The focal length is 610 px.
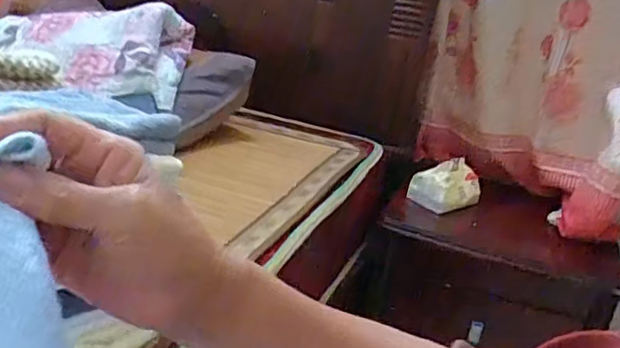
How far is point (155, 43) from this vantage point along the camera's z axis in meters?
1.19

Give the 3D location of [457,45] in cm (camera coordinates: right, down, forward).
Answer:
(35.3, -30.8, 146.7)

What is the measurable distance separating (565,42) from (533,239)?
40.4cm

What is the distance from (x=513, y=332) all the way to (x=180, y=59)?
2.827 ft

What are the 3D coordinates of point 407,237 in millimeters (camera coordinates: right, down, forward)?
(185, 121, 1162)

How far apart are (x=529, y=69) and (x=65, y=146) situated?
123.0 centimetres

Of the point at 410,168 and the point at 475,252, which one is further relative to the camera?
the point at 410,168

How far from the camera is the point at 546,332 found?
1.20 metres

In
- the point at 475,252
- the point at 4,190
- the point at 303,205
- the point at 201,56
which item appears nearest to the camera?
the point at 4,190

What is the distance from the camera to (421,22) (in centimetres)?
137.1

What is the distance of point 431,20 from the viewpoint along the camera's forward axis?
1.37 meters

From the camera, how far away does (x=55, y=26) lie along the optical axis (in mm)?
1288

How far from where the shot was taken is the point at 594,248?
48.35 inches

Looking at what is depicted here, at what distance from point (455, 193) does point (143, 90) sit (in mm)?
658

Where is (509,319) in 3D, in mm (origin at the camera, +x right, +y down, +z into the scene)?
(389, 284, 1194)

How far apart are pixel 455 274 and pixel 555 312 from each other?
217 mm

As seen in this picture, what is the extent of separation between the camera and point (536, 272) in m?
1.18

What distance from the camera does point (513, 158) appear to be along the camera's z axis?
1334mm

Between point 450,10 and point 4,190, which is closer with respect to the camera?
point 4,190

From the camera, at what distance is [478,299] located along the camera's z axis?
1.19 metres

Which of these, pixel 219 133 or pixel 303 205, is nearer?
pixel 303 205

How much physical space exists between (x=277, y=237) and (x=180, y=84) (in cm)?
45.0

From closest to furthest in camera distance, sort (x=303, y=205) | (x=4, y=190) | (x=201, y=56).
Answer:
1. (x=4, y=190)
2. (x=303, y=205)
3. (x=201, y=56)
